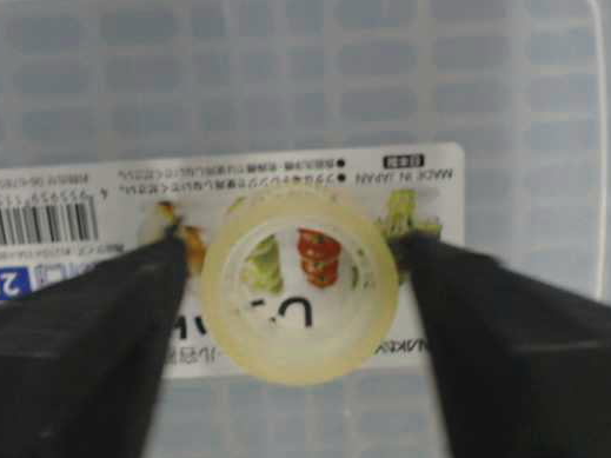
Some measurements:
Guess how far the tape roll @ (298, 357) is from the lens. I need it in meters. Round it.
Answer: 0.17 m
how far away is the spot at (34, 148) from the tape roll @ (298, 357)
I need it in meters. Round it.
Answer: 0.07 m
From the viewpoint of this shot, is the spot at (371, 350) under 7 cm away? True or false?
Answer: False
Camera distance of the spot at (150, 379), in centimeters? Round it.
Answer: 14 cm
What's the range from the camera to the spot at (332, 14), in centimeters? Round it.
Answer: 16 cm
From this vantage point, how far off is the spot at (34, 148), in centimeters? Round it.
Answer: 16 cm
